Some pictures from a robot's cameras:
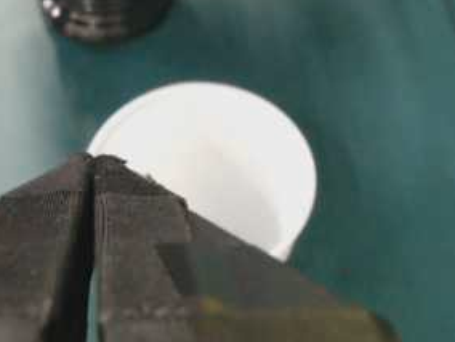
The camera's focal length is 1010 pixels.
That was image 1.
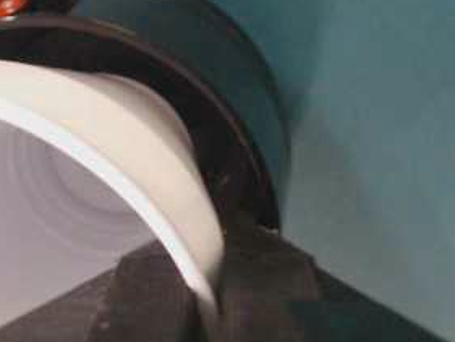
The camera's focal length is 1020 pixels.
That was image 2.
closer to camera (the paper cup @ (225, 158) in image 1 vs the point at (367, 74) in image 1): the paper cup @ (225, 158) in image 1
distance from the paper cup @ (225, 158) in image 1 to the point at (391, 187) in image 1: 8 cm
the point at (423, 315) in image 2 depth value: 23 cm
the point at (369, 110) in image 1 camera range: 43 cm
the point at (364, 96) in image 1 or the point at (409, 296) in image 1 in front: the point at (409, 296) in image 1
